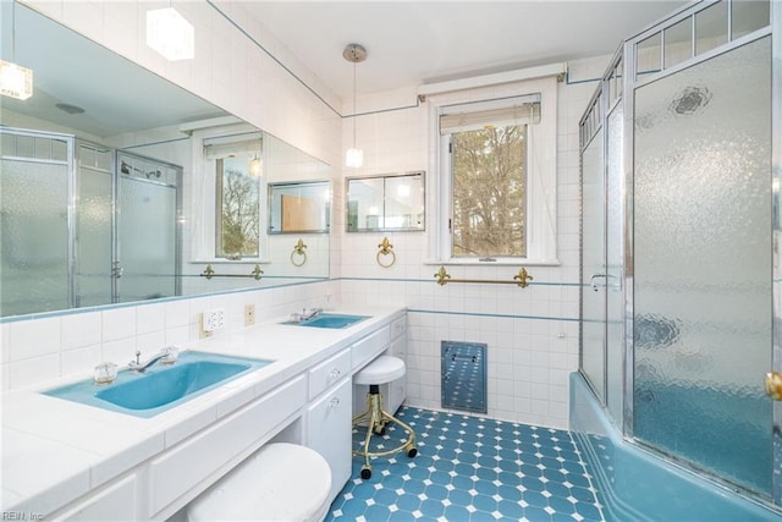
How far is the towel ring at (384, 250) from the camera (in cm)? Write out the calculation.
Edge pixels: (386, 236), (386, 268)
Actual size ≈ 26.4 cm
Size in pixels = 268 - 236 = 32 px
Focal length ≈ 340 px
Distance = focal length · actual size / size in pixels = 340 · 26.4 / 32 = 280.5 cm
